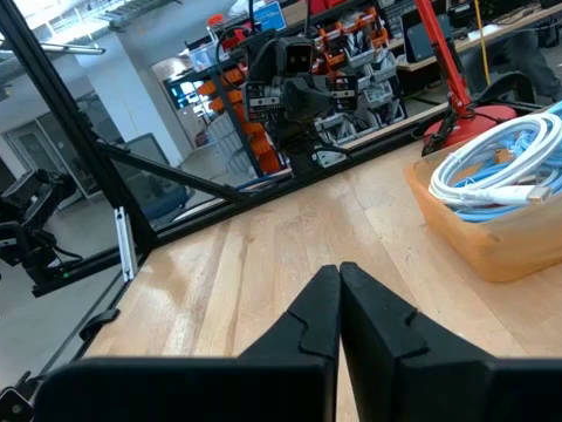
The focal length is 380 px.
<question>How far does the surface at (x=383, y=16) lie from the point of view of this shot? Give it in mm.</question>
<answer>2443</answer>
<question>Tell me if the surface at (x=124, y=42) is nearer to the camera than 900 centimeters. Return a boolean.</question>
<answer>True</answer>
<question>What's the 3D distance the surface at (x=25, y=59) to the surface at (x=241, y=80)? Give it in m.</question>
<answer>2.355</answer>
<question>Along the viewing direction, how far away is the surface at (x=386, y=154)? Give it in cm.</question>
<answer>73.4</answer>
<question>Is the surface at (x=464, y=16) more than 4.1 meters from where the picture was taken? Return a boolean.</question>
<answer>False</answer>
